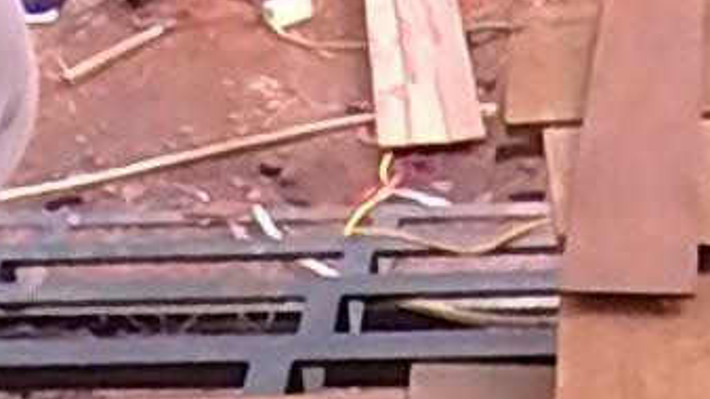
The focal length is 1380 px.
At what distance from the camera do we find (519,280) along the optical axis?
5.530 feet

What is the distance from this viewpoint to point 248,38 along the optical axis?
2.808m

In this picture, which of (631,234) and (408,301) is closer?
(631,234)

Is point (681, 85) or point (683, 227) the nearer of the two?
point (683, 227)

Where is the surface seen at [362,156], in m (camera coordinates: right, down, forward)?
(0.013, -0.076, 2.412)

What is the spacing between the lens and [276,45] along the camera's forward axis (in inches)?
109.18

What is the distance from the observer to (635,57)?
104.7cm

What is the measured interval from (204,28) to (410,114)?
0.584m

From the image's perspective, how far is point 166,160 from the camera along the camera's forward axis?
8.085 ft

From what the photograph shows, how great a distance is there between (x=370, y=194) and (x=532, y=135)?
1275 mm

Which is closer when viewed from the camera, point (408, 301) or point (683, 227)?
point (683, 227)

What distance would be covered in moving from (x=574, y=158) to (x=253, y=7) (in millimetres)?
2045

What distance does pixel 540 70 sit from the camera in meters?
1.045

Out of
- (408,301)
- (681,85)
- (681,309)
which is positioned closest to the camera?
(681,309)

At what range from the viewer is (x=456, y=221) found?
2.125 m

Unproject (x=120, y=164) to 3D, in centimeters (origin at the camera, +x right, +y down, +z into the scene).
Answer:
(-42.7, -6.3, 250.7)

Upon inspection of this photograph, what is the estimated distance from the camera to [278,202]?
223.5 centimetres

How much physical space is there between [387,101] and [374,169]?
0.603 feet

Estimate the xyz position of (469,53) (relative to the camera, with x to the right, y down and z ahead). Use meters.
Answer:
(0.222, -0.283, 2.661)

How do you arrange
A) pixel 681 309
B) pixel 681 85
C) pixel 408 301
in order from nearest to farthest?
pixel 681 309, pixel 681 85, pixel 408 301

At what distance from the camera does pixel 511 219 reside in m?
2.105

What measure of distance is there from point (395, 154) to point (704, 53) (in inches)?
52.55

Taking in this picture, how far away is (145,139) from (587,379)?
1.863 metres
